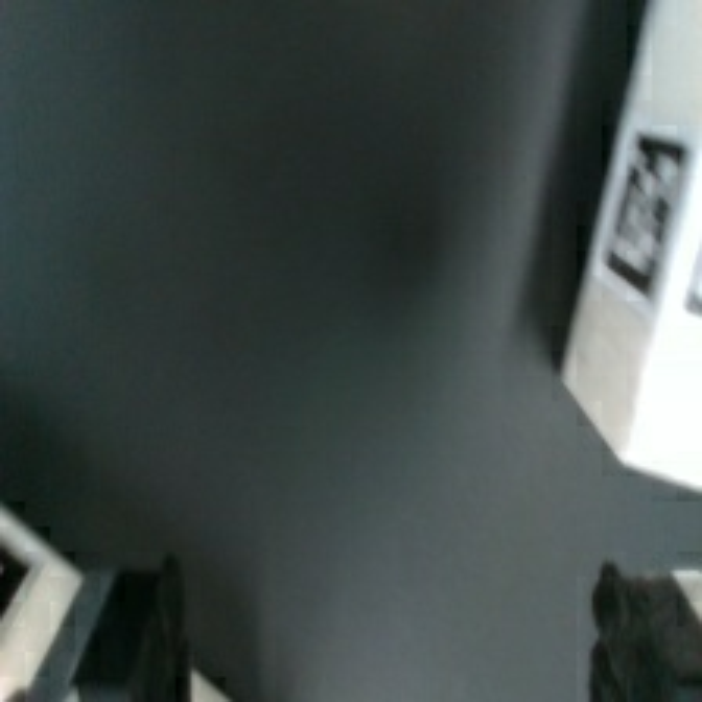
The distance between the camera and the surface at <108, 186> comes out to 12 centimetres.
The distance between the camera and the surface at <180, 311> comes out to 13 centimetres.
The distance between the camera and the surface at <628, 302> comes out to 12 centimetres.
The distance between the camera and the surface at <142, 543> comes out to 14 centimetres.
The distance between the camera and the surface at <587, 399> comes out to 13 centimetres.
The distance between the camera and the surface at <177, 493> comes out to 14 centimetres.
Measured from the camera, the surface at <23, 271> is 13 centimetres away.
